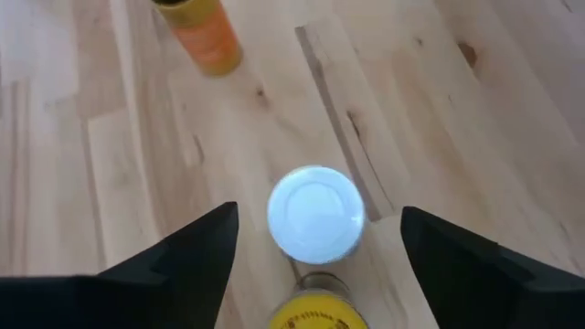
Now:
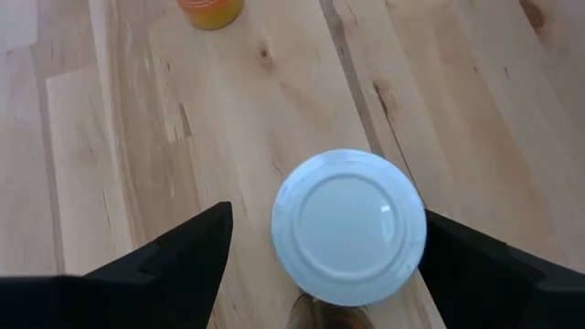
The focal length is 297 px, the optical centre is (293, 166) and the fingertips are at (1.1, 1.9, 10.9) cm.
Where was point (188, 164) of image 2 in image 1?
[203, 182]
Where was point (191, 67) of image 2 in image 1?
[203, 106]
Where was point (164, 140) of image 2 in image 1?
[184, 164]
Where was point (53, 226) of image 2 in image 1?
[96, 236]
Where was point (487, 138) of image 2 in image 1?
[438, 152]
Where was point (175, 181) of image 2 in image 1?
[193, 197]
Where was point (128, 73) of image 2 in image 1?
[153, 113]
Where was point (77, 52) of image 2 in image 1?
[112, 98]
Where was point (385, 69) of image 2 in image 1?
[356, 101]
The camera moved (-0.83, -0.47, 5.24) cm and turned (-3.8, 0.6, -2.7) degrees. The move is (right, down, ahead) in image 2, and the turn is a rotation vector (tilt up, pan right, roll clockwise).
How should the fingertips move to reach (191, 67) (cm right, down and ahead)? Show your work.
Same point in image 1: (203, 106)
Lens distortion: small
With the camera's turn undone = (203, 106) rotated by (3.8, -0.6, 2.7) degrees = (202, 81)
Shift in y = 81 − 67 = 14 px
Pixels from centre = 81 − 166 = -85 px
Depth = (focal length × move down − pixels from centre × move ahead) / shift = (297 × (-0.47) − (-85) × 5.24) / 14 = (-139.59 − (-445.4)) / 14 = 305.81 / 14 = 21.8 cm
Right of the camera ≈ -7.6 cm
Down from the camera ≈ -7.4 cm
Offset = (right, down, depth) − fingertips = (-7.6, -7.4, 21.8) − (1.1, 1.9, 10.9) = (-8.7, -9.3, 10.9) cm
Would closing now pinch that exact spot? no
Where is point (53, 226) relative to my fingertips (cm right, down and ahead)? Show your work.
Same point in image 1: (96, 236)
Lens distortion: small
With the camera's turn undone = (96, 236) rotated by (3.8, -0.6, 2.7) degrees = (91, 207)
Shift in x = 91 − 53 = 38 px
Pixels from centre = 91 − 293 = -202 px
Depth = (focal length × move right − pixels from centre × move ahead) / shift = (297 × (-0.83) − (-202) × 5.24) / 38 = (-246.51 − (-1058.48)) / 38 = 811.97 / 38 = 21.4 cm
Right of the camera ≈ -17.6 cm
Down from the camera ≈ 4.3 cm
Offset = (right, down, depth) − fingertips = (-17.6, 4.3, 21.4) − (1.1, 1.9, 10.9) = (-18.7, 2.4, 10.5) cm
Would closing now pinch that exact spot? no
